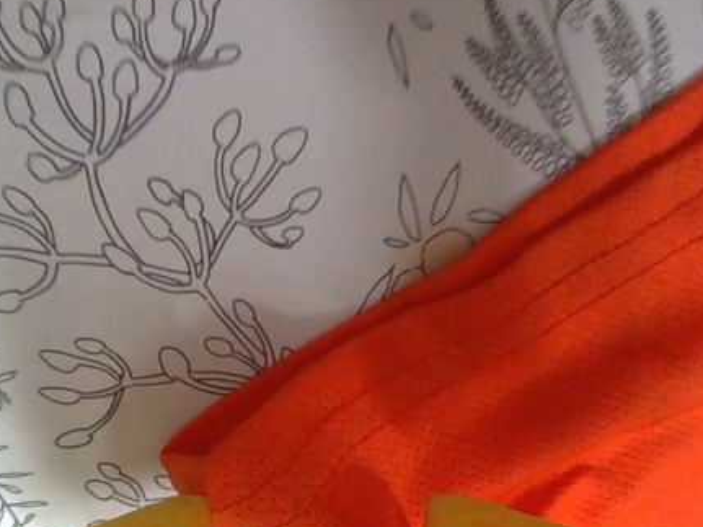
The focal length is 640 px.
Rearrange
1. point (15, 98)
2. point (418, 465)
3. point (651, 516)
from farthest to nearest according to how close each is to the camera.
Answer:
point (651, 516), point (418, 465), point (15, 98)

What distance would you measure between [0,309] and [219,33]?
0.050 meters

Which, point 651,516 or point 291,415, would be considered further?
point 651,516

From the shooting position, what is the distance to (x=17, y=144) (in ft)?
0.278

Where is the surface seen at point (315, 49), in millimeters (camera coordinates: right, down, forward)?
(-5, -31, 94)

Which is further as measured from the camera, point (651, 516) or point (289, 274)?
point (651, 516)

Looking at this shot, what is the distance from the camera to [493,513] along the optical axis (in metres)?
0.083

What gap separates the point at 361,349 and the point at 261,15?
0.052 metres

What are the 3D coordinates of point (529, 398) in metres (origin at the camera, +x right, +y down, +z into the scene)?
(0.030, 0.023, 0.108)

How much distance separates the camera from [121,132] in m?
0.088

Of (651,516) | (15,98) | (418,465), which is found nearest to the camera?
(15,98)

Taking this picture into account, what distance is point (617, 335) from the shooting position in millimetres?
110

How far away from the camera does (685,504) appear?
12.8cm

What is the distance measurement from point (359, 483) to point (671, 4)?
0.094 m

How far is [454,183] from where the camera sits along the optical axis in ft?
0.343

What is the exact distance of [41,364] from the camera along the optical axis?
0.299ft

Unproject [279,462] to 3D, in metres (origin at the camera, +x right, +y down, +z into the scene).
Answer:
(-0.011, 0.031, 0.098)

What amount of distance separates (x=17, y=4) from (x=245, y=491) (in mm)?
77

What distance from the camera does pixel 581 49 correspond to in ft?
0.348

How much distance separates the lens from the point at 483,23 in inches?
3.96

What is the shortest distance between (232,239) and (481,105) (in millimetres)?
45
